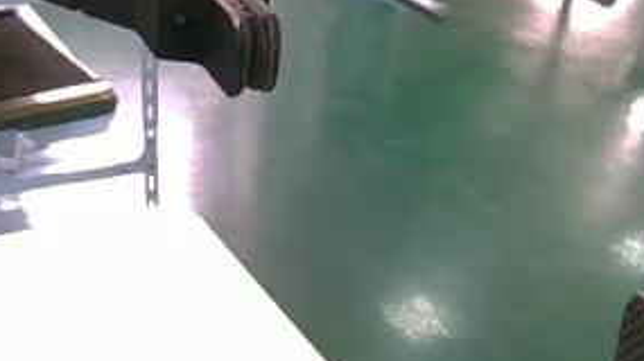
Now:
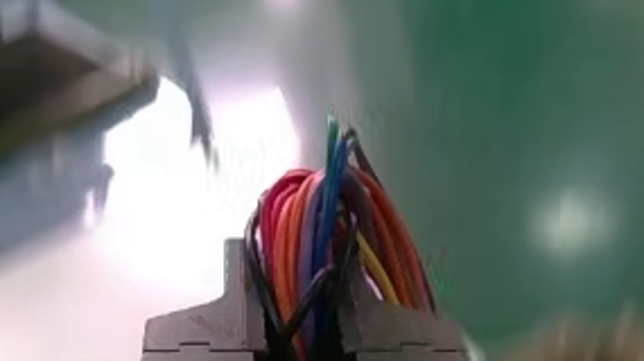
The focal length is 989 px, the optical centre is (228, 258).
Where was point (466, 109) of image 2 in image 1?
[370, 191]
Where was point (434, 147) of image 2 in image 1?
[336, 218]
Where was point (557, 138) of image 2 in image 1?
[440, 238]
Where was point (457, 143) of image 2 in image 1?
[356, 219]
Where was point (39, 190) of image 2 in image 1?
out of view
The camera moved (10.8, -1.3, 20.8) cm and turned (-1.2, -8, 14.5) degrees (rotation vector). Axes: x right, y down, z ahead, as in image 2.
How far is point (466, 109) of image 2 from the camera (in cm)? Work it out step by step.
In image 1: (370, 191)
Lens distortion: small
With the camera's turn undone = (370, 191) rotated by (1.2, 8, -14.5) degrees = (489, 116)
Disparity in x = 489 − 466 = 23 px
Pixels from centre = 489 − 228 = 261 px
Depth = (focal length × move right − pixels from centre × move ahead) ÷ disparity = (989 × 10.8 − 261 × 20.8) ÷ 23 = (10681.2 − 5428.8) ÷ 23 = 5252.4 ÷ 23 = 228.4 cm
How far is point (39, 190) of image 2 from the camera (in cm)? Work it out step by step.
In image 1: out of view, so can't triangulate
Depth ≈ 165.8 cm
